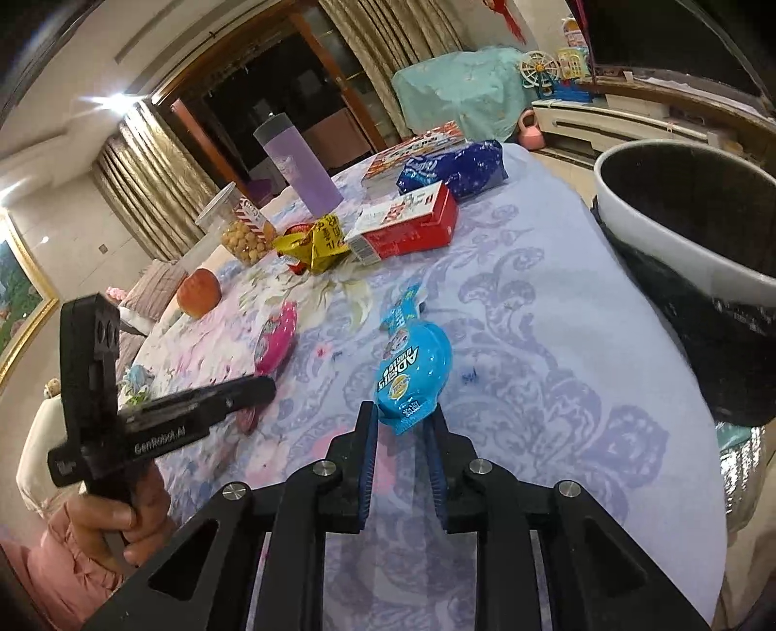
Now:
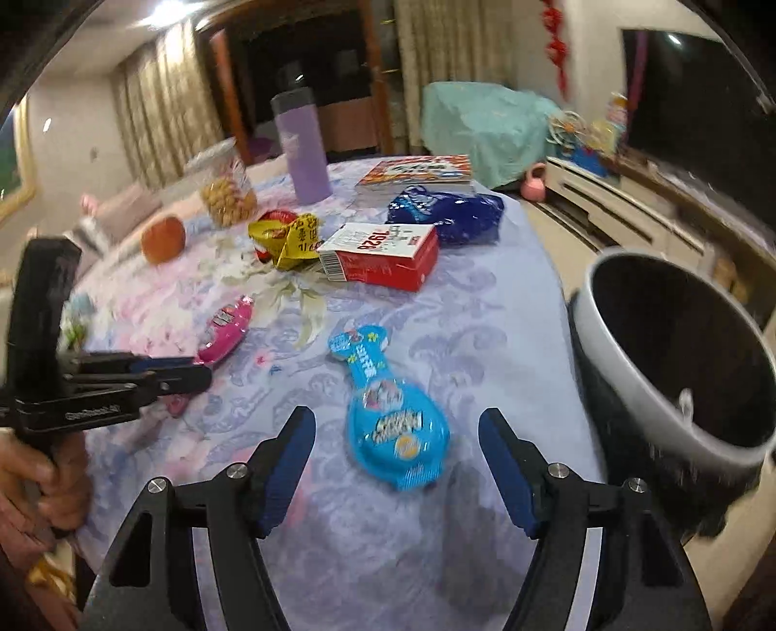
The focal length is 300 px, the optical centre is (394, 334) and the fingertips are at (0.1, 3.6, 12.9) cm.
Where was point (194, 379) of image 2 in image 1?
[257, 389]
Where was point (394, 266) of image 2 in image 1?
[419, 228]
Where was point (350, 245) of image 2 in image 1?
[373, 225]
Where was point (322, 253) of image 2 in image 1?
[350, 241]
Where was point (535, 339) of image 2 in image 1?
[570, 245]
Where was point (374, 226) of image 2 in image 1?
[390, 203]
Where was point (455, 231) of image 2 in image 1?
[465, 183]
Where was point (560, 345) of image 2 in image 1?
[596, 243]
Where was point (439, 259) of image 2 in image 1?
[460, 211]
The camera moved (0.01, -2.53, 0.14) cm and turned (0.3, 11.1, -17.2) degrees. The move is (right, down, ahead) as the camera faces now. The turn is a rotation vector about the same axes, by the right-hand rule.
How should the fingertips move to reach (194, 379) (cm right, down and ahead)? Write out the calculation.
Match in image 1: (257, 389)
Lens distortion: too large to triangulate
Estimated depth: about 16.7 cm
Right of the camera: about -13.4 cm
Down from the camera: about 3.1 cm
Offset = (right, down, depth) - fingertips = (-13.4, 3.1, 16.7) - (0.1, 3.6, 12.9) = (-13.5, -0.5, 3.8) cm
Is that point where the fingertips would close? no
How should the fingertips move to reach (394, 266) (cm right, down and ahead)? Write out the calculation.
Match in image 1: (419, 228)
Lens distortion: too large to triangulate
Estimated depth: about 20.6 cm
Right of the camera = (x - centre x) * depth / focal length = (394 - 394) * 20.6 / 300 = 0.0 cm
Down from the camera = (y - centre y) * depth / focal length = (266 - 334) * 20.6 / 300 = -4.7 cm
Offset = (right, down, depth) - fingertips = (0.0, -4.7, 20.6) - (0.1, 3.6, 12.9) = (-0.1, -8.3, 7.7) cm
Is that point where the fingertips would close? no
